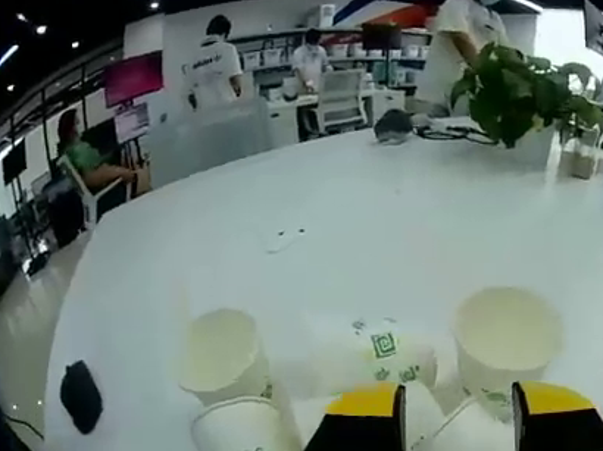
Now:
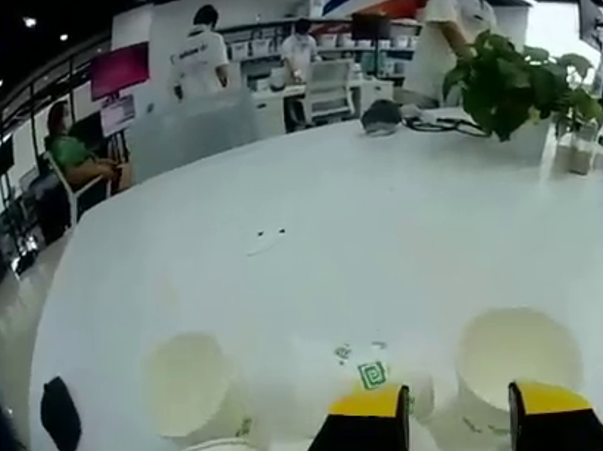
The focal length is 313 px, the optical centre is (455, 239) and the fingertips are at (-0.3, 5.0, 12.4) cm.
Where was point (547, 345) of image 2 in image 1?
[535, 320]
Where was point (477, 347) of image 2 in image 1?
[474, 320]
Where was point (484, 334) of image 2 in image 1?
[480, 309]
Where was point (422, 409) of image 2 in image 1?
[426, 378]
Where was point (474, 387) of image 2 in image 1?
[471, 352]
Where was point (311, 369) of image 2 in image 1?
[328, 339]
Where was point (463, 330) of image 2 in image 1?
[461, 304]
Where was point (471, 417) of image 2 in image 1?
[469, 387]
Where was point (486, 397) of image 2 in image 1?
[480, 358]
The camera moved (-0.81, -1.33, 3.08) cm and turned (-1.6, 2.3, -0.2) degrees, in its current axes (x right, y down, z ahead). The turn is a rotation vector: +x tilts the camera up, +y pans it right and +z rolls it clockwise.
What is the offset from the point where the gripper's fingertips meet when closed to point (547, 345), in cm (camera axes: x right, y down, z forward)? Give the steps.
Same point in image 1: (535, 320)
Lens distortion: too large to triangulate
Estimated depth ≈ 16.3 cm
Right of the camera ≈ 5.2 cm
Down from the camera ≈ 6.0 cm
From the fingertips = (right, down, depth) - fingertips = (5.2, 6.0, 16.3) - (-0.3, 5.0, 12.4) = (5.5, 1.0, 3.9) cm
If I closed now, would that point be between the fingertips? no
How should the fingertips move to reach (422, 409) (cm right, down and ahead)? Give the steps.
Same point in image 1: (426, 378)
Lens distortion: too large to triangulate
Estimated depth ≈ 16.6 cm
Right of the camera ≈ -2.0 cm
Down from the camera ≈ 10.2 cm
From the fingertips = (right, down, depth) - fingertips = (-2.0, 10.2, 16.6) - (-0.3, 5.0, 12.4) = (-1.7, 5.2, 4.2) cm
If I closed now, would that point be between the fingertips? no
